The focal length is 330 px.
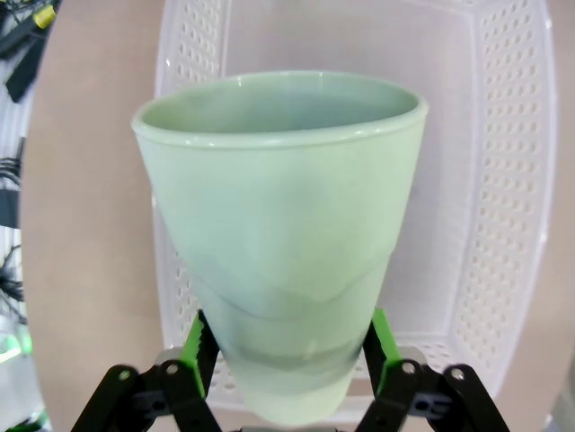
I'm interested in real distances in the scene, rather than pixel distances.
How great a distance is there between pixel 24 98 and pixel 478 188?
0.628 meters

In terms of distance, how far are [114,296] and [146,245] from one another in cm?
5.9

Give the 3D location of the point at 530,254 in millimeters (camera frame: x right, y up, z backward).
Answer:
(141, -15, -153)

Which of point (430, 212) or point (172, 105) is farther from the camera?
point (430, 212)

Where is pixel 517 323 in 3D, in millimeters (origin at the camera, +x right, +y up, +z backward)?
(138, -57, -157)

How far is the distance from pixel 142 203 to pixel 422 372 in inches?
8.89

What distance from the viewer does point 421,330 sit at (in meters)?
0.239

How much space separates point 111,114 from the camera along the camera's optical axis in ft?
0.767

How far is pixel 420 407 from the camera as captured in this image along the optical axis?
0.291 feet

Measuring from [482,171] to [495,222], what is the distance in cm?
4.6

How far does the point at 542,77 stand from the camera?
132mm

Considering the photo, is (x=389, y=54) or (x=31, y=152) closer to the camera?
(x=389, y=54)

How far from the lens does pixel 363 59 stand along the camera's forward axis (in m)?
0.220

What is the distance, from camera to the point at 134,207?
0.789 ft

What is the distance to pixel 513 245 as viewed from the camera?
0.561ft

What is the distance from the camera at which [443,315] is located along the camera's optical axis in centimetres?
23.7
